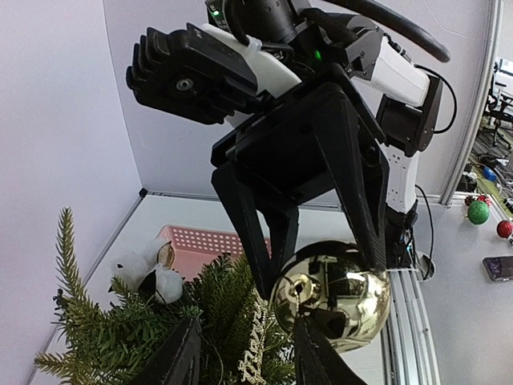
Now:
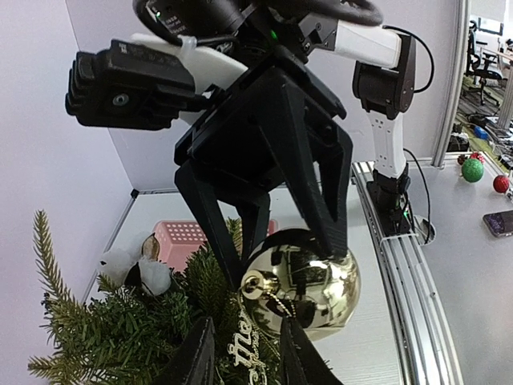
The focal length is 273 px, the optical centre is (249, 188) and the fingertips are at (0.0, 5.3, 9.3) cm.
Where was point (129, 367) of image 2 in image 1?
[135, 372]
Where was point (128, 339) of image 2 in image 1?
[141, 346]
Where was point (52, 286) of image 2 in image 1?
[69, 285]
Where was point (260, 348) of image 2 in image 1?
[263, 366]
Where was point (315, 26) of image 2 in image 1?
[359, 53]
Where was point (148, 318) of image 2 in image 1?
[160, 326]
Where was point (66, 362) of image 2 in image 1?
[77, 362]
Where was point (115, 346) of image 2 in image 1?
[127, 351]
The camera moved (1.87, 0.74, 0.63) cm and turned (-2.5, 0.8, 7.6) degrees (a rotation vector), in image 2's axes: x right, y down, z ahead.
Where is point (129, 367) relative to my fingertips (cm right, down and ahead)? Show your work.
Match in image 1: (135, 372)
Lens distortion: too large to triangulate
Estimated depth ≈ 14.3 cm
Right of the camera ≈ -8.0 cm
Down from the camera ≈ 12.0 cm
Offset = (right, down, depth) - fingertips = (-8.0, 12.0, 14.3) - (0.0, 5.3, 9.3) = (-8.0, 6.7, 5.0) cm
Would the fingertips close on that exact spot? no
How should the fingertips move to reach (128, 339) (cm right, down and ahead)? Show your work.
Match in image 1: (141, 346)
Lens distortion: too large to triangulate
Estimated depth ≈ 14.3 cm
Right of the camera ≈ -7.6 cm
Down from the camera ≈ 9.6 cm
Offset = (right, down, depth) - fingertips = (-7.6, 9.6, 14.3) - (0.0, 5.3, 9.3) = (-7.6, 4.3, 5.0) cm
Would the fingertips close on that exact spot? no
